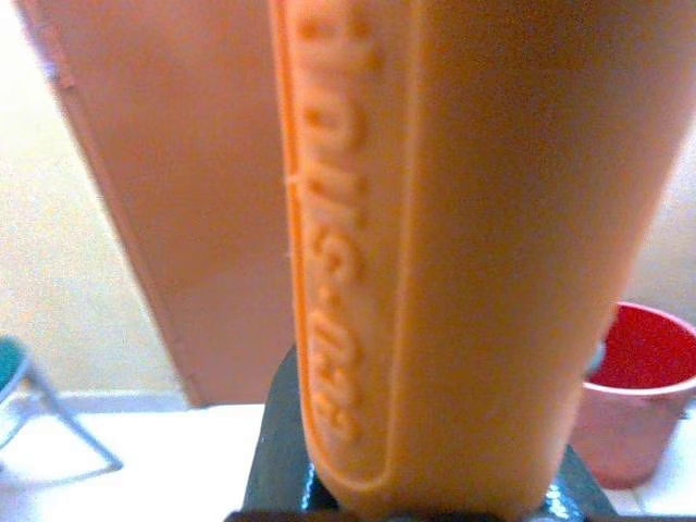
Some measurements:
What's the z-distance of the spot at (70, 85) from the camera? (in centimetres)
Looks like 81.9cm.

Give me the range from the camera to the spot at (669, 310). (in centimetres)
Around 93.3cm.

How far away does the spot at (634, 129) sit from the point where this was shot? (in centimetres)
About 4.5cm from the camera.

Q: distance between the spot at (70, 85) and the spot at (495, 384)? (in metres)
Close to 0.998m.

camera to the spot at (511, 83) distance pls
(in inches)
Approximately 1.7in.

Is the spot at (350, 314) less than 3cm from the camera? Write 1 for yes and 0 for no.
0

